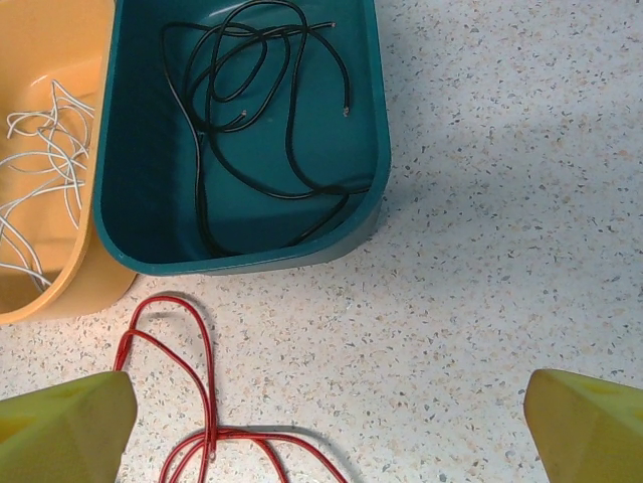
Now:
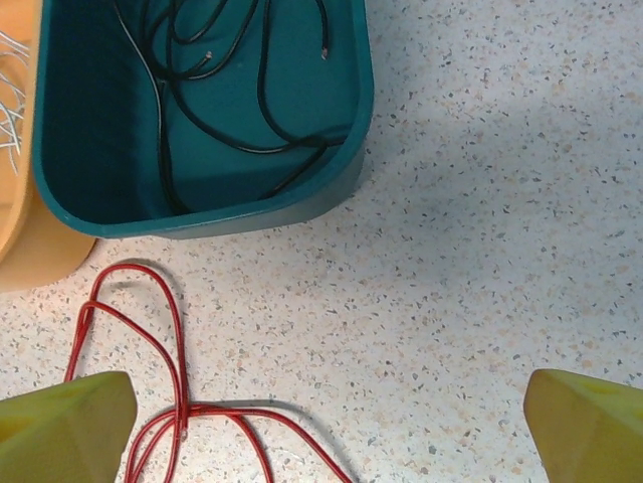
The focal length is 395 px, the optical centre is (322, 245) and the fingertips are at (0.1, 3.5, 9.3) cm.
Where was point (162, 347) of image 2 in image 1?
[194, 373]
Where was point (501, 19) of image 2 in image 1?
[505, 83]
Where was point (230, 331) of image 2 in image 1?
[256, 360]
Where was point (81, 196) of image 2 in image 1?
[131, 237]
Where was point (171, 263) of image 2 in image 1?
[204, 296]
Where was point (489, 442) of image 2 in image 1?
[497, 472]
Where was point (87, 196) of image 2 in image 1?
[136, 236]
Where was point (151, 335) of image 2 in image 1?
[184, 362]
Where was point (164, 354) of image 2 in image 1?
[195, 380]
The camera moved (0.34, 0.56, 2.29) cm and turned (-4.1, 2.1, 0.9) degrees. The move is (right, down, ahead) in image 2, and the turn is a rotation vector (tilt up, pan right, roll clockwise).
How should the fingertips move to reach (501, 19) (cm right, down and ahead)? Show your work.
Same point in image 1: (505, 83)
Lens distortion: small
Without the rotation = (505, 83) rotated by (4.1, -2.1, -0.9) degrees = (491, 49)
Shift in y = 49 - 19 = 30 px
Pixels from centre = 49 - 245 = -196 px
Depth = (focal length · move down - pixels from centre · move ahead) / shift = (395 · 0.56 - (-196) · 2.29) / 30 = (221.2 - (-448.84)) / 30 = 670.04 / 30 = 22.3 cm
Right of the camera ≈ 10.2 cm
Down from the camera ≈ -12.9 cm
Offset = (right, down, depth) - fingertips = (10.2, -12.9, 22.3) - (0.1, 3.5, 9.3) = (10.1, -16.4, 13.0) cm
Between the fingers? no
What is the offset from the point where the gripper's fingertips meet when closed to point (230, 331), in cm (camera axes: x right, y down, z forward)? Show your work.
Same point in image 1: (256, 360)
Lens distortion: small
Without the rotation = (256, 360) rotated by (4.1, -2.1, -0.9) degrees = (244, 332)
Shift in x = 244 - 230 = 14 px
Pixels from centre = 244 - 322 = -78 px
Depth = (focal length · move right - pixels from centre · move ahead) / shift = (395 · 0.34 - (-78) · 2.29) / 14 = (134.3 - (-178.62)) / 14 = 312.92 / 14 = 22.4 cm
Right of the camera = (x - centre x) · depth / focal length = (230 - 322) · 22.4 / 395 = -5.2 cm
Down from the camera = (y - centre y) · depth / focal length = (331 - 245) · 22.4 / 395 = 4.9 cm
Offset = (right, down, depth) - fingertips = (-5.2, 4.9, 22.4) - (0.1, 3.5, 9.3) = (-5.3, 1.4, 13.1) cm
Between the fingers? no
